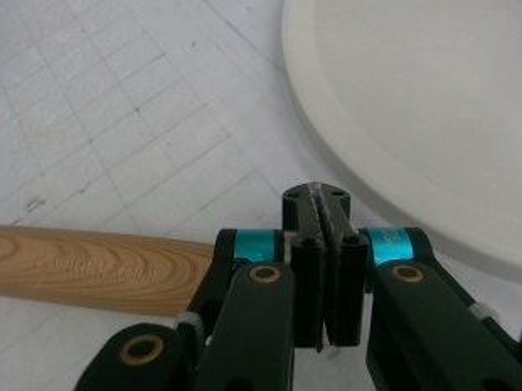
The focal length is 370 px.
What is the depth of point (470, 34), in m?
0.128
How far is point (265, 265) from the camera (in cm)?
7.1
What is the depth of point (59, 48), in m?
0.182
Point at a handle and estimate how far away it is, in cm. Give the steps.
Pixel: (76, 270)
Edges: (68, 303), (75, 231)
Size in the image = √((75 − 68)² + (303 − 231)²) = 72 px
Physical size ≈ 2.3 cm
Distance from the camera = focal length × physical size ÷ size in the image = 370 × 2.3 ÷ 72 = 11.8 cm
